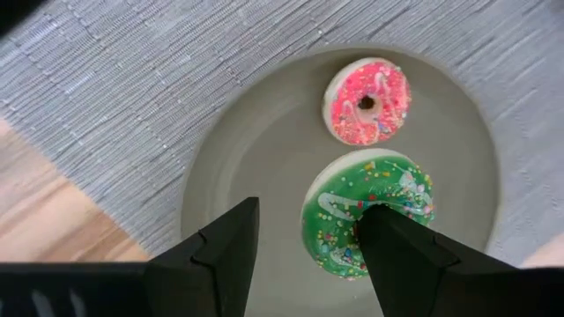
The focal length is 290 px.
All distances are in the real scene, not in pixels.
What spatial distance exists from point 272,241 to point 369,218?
0.096 meters

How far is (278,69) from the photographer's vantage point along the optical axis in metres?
0.166

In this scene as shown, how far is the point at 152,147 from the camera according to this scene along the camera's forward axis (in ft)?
0.530

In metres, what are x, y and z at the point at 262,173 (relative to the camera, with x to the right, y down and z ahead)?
(-0.013, 0.008, 0.169)

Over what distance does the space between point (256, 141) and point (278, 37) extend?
0.061 metres

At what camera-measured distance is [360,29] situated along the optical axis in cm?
17.1

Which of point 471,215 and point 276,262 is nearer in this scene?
point 276,262

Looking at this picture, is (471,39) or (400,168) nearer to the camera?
(400,168)

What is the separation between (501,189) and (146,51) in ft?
0.854

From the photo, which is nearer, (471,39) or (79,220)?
(79,220)

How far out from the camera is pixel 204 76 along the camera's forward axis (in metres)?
0.159

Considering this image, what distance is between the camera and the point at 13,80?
14.3 centimetres

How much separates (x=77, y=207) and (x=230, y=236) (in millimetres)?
136

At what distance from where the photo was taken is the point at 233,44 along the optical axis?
159 mm

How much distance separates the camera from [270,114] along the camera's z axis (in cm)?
16.8

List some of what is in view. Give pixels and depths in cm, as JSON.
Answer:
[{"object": "green donut", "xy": [397, 189], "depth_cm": 9.7}, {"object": "red donut", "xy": [368, 102], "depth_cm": 15.7}]

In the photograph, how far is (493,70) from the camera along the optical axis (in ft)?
0.635

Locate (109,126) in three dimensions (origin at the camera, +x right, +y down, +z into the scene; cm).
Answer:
(-9.6, -1.9, 15.5)
